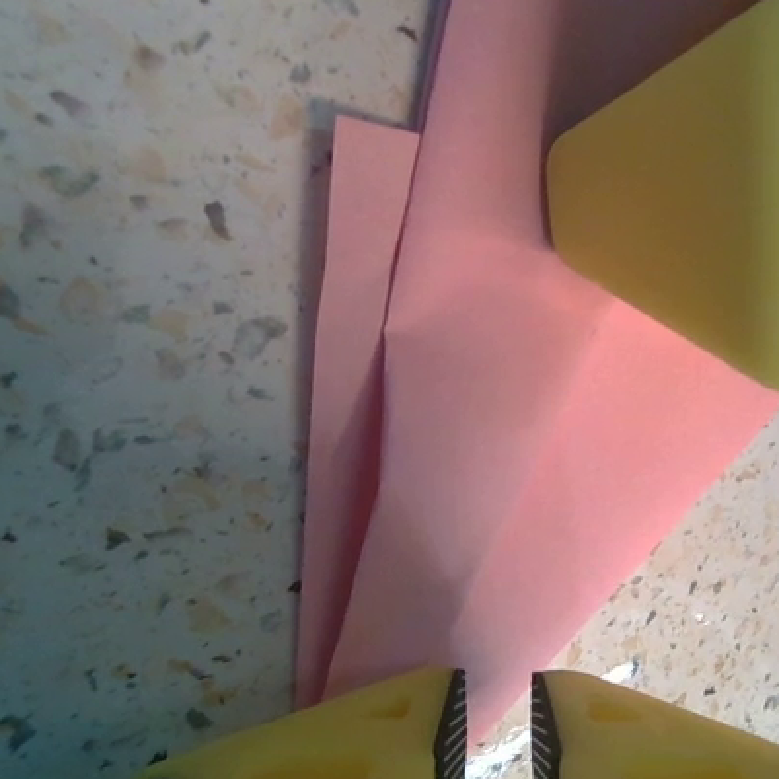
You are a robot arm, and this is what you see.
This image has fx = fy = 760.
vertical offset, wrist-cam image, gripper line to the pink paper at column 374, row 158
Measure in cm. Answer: up by 6.1cm
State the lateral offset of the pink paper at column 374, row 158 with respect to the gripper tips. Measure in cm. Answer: left by 1.4cm
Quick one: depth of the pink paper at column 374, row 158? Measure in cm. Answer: 8.2cm
